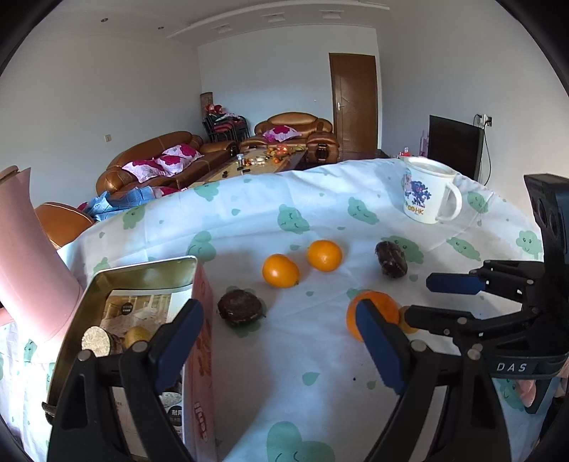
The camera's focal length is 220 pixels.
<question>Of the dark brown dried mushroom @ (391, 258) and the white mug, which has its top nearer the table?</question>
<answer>The dark brown dried mushroom</answer>
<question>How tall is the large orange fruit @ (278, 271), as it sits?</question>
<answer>3 cm</answer>
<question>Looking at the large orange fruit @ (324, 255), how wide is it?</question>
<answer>4 cm</answer>
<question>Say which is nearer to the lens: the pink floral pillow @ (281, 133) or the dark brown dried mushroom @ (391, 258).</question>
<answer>The dark brown dried mushroom</answer>
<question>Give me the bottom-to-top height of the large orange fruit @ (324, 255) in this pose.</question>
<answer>3 cm</answer>
